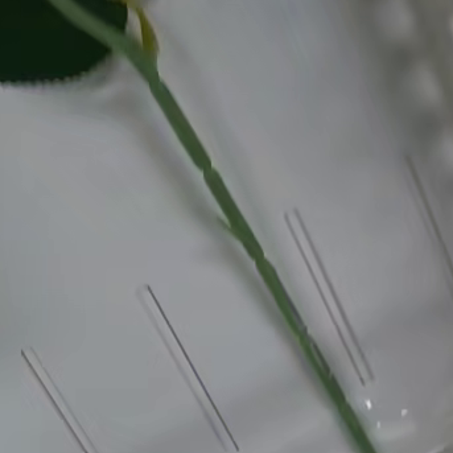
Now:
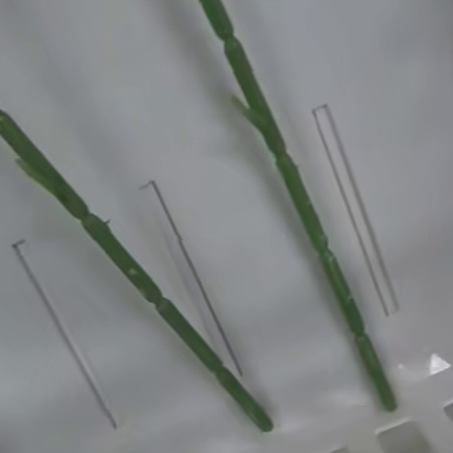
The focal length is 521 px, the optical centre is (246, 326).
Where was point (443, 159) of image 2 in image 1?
[397, 248]
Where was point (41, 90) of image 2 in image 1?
[43, 216]
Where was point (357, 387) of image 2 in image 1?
[343, 450]
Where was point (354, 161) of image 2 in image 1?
[323, 256]
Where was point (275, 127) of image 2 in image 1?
[253, 234]
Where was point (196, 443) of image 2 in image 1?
out of view
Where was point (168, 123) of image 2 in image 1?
[159, 236]
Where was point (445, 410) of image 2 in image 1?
out of view
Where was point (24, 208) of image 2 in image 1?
[30, 320]
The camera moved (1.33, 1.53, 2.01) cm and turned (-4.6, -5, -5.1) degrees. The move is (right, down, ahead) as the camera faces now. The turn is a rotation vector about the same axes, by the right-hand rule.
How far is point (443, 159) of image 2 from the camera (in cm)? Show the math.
Same point in image 1: (397, 248)
Lens distortion: small
Corrected for the turn = (397, 248) rotated by (4.6, 5, 5.1) degrees = (459, 218)
Disparity in y = 218 - 159 = 59 px
Pixels from centre = 218 - 326 = -108 px
Depth = (focal length * move down - pixels from centre * move ahead) / disparity = (521 * 1.53 - (-108) * 2.01) / 59 = (797.13 - (-217.08)) / 59 = 1014.21 / 59 = 17.2 cm
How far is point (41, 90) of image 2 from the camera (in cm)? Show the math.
Same point in image 1: (43, 216)
Lens distortion: small
Corrected for the turn = (43, 216) rotated by (4.6, 5, 5.1) degrees = (102, 160)
Disparity in y = 160 - 90 = 70 px
Pixels from centre = 160 - 326 = -166 px
Depth = (focal length * move down - pixels from centre * move ahead) / disparity = (521 * 1.53 - (-166) * 2.01) / 70 = (797.13 - (-333.66)) / 70 = 1130.79 / 70 = 16.2 cm
